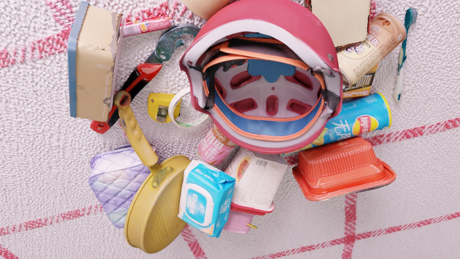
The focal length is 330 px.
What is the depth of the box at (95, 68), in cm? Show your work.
Opposite edges: (99, 7), (83, 118)
Actual size across the line of sight ≈ 15.7 cm
Size in pixels = √((99 - 83)² + (118 - 7)²) = 112 px
Distance = focal length × actual size / size in pixels = 330 × 15.7 / 112 = 46.3 cm
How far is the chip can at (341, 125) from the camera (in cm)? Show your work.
Opposite edges: (296, 151), (390, 126)
Actual size across the line of sight ≈ 18.6 cm
Size in pixels = √((390 - 296)² + (151 - 126)²) = 97 px
Distance = focal length × actual size / size in pixels = 330 × 18.6 / 97 = 63.3 cm
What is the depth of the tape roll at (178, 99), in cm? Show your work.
Opposite edges: (176, 94), (196, 126)
Actual size across the line of sight ≈ 6.7 cm
Size in pixels = √((196 - 176)² + (126 - 94)²) = 38 px
Distance = focal length × actual size / size in pixels = 330 × 6.7 / 38 = 58.2 cm
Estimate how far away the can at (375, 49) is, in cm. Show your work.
Opposite edges: (342, 76), (401, 22)
Actual size across the line of sight ≈ 12.7 cm
Size in pixels = √((401 - 342)² + (76 - 22)²) = 80 px
Distance = focal length × actual size / size in pixels = 330 × 12.7 / 80 = 52.4 cm
